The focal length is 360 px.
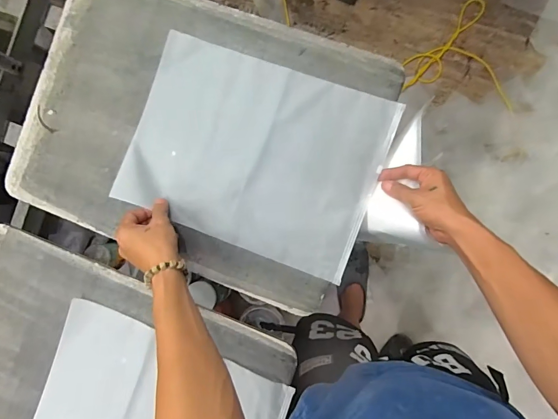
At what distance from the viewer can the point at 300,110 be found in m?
0.54

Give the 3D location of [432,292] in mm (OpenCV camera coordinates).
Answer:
(545, 294, 1291)

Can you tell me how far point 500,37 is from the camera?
1195 mm

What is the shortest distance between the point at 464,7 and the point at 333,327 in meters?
1.17

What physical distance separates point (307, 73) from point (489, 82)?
0.98 m

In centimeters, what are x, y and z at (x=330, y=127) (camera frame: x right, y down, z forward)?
(7.7, -12.2, 53.7)

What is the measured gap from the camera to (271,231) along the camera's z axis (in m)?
0.55

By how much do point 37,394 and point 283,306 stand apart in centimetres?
43.1

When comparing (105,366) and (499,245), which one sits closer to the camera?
(499,245)

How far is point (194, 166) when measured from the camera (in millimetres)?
561

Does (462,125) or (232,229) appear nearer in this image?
(232,229)

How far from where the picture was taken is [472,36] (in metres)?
1.22

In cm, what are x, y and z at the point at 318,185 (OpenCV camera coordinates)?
(6.0, -3.6, 54.4)

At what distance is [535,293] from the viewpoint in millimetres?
373

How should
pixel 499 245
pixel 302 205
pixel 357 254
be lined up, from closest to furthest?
pixel 499 245, pixel 302 205, pixel 357 254

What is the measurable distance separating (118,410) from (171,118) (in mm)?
469

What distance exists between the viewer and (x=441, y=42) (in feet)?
4.04

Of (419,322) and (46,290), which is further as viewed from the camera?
(419,322)

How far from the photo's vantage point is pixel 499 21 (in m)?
1.21

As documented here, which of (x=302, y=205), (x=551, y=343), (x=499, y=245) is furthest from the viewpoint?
(x=302, y=205)

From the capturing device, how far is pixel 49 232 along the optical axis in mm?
1307

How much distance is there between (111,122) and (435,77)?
3.570 feet

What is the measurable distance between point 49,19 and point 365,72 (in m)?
0.54
